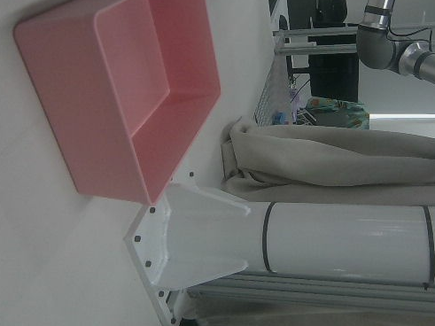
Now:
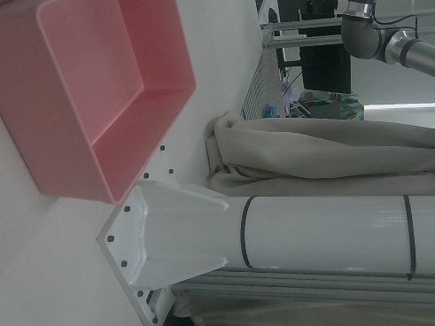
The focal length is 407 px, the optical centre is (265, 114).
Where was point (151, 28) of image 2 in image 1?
[180, 35]
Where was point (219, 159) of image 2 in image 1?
[234, 163]
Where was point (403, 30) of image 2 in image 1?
[417, 42]
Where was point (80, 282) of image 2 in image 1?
[108, 280]
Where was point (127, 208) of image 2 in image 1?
[152, 209]
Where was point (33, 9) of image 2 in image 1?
[89, 16]
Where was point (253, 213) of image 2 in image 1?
[275, 218]
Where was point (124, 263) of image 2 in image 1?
[148, 263]
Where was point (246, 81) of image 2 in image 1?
[259, 86]
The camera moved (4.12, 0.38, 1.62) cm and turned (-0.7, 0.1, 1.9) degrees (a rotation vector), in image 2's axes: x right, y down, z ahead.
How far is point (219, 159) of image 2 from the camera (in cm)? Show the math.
Match in image 1: (234, 163)
Lens distortion: small
Without the rotation = (234, 163) rotated by (0.7, -0.1, -1.9) degrees = (235, 159)
Parallax in x = 235 - 219 = 16 px
Pixels from centre = 235 - 265 = -30 px
Depth = (focal length * move right - pixels from centre * move ahead) / parallax = (407 * 4.12 - (-30) * 1.62) / 16 = (1676.84 - (-48.6)) / 16 = 1725.44 / 16 = 107.8 cm
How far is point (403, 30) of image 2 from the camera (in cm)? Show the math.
Match in image 1: (417, 42)
Lens distortion: small
Without the rotation = (417, 42) rotated by (0.7, -0.1, -1.9) degrees = (414, 32)
Parallax in x = 414 - 403 = 11 px
Pixels from centre = 414 - 265 = 149 px
Depth = (focal length * move right - pixels from centre * move ahead) / parallax = (407 * 4.12 - 149 * 1.62) / 11 = (1676.84 - 241.38) / 11 = 1435.46 / 11 = 130.5 cm
